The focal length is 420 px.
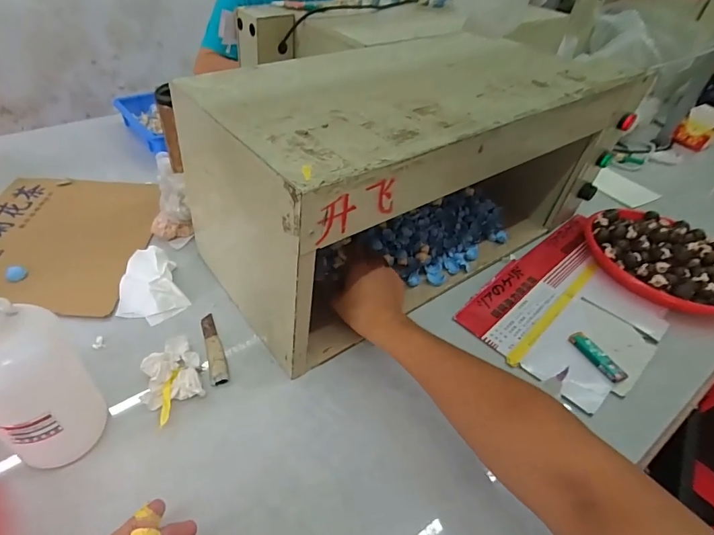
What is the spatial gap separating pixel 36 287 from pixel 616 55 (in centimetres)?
135.5

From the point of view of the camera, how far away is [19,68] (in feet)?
5.26

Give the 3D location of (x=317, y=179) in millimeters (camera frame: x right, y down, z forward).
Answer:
(-35, -76, 363)

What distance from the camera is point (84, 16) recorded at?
5.546ft

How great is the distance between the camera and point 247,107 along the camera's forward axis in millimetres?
450

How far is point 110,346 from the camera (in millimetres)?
522

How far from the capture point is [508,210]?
0.82 m

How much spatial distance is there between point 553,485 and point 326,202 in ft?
0.99

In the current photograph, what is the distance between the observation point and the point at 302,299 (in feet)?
1.43

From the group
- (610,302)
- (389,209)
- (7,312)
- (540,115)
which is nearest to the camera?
(7,312)

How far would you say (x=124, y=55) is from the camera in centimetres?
183.0

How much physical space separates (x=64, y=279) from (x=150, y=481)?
362 millimetres

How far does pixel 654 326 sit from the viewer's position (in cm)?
65.7

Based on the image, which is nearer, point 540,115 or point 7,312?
point 7,312

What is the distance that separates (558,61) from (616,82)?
0.09m

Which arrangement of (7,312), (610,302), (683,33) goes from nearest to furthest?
(7,312) → (610,302) → (683,33)

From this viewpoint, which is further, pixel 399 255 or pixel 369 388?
pixel 399 255

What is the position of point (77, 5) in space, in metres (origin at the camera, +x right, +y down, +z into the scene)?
(-1.180, -1.108, 1.662)

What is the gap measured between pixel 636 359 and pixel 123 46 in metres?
2.19

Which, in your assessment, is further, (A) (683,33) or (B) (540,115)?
(A) (683,33)

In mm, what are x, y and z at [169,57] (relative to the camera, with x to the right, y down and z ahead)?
(-892, -998, 1916)

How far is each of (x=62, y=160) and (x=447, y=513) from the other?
39.26 inches

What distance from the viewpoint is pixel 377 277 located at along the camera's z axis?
0.54 metres
